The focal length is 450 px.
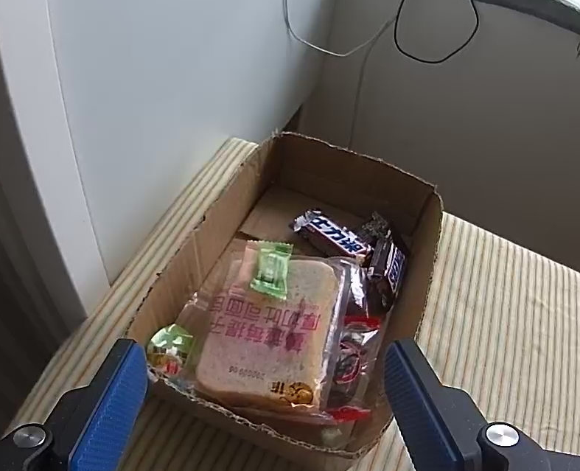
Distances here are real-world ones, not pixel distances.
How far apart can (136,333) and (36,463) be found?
0.216 metres

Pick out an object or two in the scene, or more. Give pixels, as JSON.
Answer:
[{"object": "cardboard box", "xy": [424, 248]}]

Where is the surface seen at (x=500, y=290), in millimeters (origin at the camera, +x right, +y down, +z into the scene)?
(204, 54, 406)

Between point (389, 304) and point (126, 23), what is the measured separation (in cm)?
28.1

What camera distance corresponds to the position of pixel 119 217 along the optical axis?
340 millimetres

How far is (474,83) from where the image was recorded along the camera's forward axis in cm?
70.8

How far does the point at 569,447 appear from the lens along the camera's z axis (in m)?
0.304

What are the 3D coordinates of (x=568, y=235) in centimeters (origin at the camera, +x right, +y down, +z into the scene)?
(58.4, 0.2, 82.2)

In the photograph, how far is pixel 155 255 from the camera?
1.254ft

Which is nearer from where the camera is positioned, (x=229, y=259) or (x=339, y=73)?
(x=229, y=259)

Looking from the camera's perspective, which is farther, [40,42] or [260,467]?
[260,467]

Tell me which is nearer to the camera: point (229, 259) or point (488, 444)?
point (488, 444)

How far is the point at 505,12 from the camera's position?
607 mm

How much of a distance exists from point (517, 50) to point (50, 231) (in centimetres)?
72.0

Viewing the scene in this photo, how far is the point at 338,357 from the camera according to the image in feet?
0.973

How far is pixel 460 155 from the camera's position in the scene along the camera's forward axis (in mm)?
810

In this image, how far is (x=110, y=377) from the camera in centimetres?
9.3

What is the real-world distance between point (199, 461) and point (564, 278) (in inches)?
15.95
